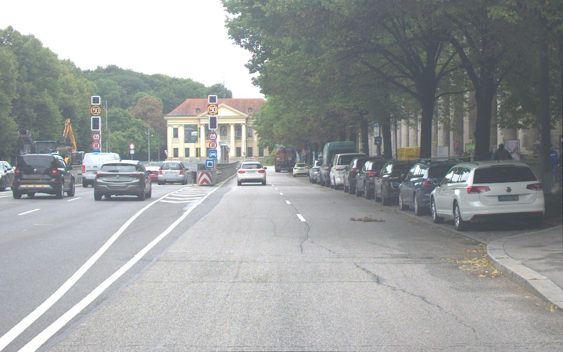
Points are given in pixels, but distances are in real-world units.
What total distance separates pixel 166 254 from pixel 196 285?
11.9ft

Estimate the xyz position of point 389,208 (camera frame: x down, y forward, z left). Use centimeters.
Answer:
(106, 2953, -323)

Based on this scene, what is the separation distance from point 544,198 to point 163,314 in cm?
1261

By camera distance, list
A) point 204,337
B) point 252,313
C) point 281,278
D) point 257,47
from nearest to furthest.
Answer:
1. point 204,337
2. point 252,313
3. point 281,278
4. point 257,47

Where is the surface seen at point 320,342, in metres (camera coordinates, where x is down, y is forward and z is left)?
(1.39, 8.32, -0.34)

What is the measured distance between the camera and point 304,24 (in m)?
21.8

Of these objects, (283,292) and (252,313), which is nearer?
(252,313)

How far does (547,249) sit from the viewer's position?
1571 cm

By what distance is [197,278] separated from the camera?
12.6 meters

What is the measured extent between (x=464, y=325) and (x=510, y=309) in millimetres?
1137

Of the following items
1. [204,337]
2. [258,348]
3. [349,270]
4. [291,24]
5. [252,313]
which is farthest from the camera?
[291,24]

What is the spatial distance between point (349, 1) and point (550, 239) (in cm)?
544

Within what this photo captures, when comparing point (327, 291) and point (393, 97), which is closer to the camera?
point (327, 291)

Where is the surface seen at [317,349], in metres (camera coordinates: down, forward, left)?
(1.40, 7.97, -0.30)

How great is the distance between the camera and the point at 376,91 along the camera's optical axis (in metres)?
49.9

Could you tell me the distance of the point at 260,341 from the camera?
26.9 feet

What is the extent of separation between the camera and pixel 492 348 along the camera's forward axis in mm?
8078

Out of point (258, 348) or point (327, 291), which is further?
point (327, 291)

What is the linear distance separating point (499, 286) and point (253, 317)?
11.8 ft

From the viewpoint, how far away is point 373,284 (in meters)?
12.2

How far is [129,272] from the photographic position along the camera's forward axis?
13086 millimetres

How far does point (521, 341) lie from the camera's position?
27.3 ft

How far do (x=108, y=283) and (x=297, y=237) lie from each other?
7941mm
